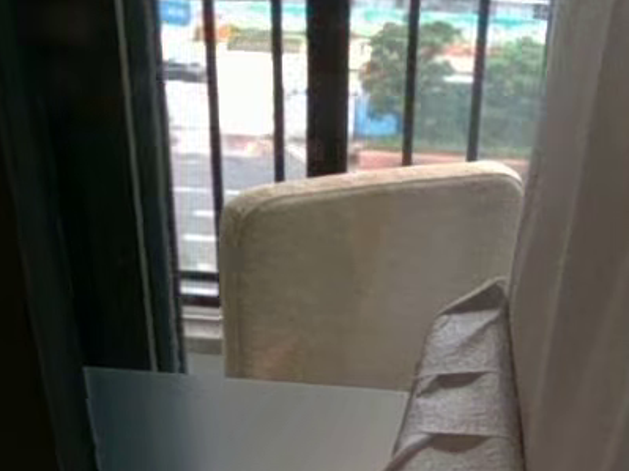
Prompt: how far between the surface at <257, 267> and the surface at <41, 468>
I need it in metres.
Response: about 1.19 m

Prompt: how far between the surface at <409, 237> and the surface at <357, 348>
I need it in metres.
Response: about 0.19 m

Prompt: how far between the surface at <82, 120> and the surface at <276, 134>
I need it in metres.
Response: about 1.65 m

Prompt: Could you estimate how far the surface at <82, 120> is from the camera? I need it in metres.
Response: about 0.30 m

